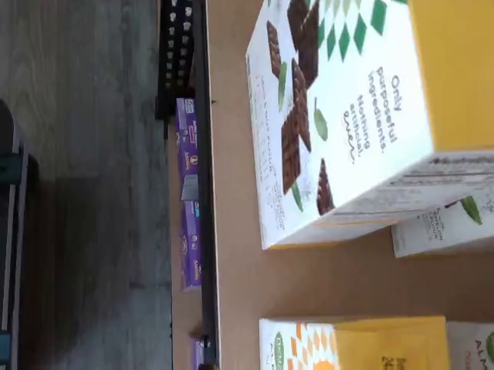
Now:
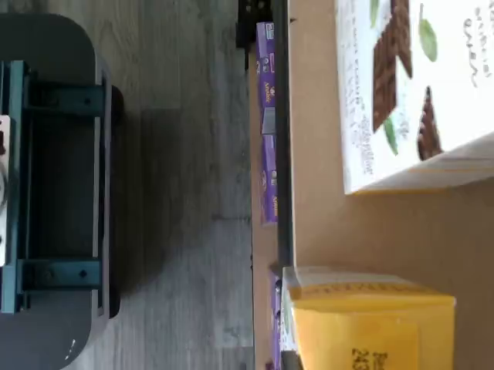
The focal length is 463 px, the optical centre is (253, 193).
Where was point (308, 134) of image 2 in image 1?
[229, 197]
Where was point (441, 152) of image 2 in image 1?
[333, 207]
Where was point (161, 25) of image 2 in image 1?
[80, 96]
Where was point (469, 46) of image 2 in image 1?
[348, 130]
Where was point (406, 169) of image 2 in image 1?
[310, 223]
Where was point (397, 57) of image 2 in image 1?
[299, 135]
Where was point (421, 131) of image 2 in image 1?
[318, 192]
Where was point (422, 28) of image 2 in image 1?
[316, 115]
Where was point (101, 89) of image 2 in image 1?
[18, 157]
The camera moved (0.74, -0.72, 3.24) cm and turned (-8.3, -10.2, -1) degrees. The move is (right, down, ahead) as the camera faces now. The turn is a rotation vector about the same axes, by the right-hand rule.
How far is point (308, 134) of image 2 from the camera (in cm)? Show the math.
Match in image 1: (229, 197)
Lens distortion: small
With the camera's turn undone = (229, 197) rotated by (8.3, 10.2, 1) degrees = (313, 129)
Shift in x = 313 − 308 = 5 px, too small to triangulate
Estimated depth ≈ 27.3 cm
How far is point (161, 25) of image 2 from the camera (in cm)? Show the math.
Match in image 1: (80, 96)
Lens distortion: small
With the camera's turn undone = (80, 96) rotated by (8.3, 10.2, 1) degrees = (166, 28)
Shift in x = 166 − 161 = 5 px, too small to triangulate
Estimated depth ≈ 102.7 cm
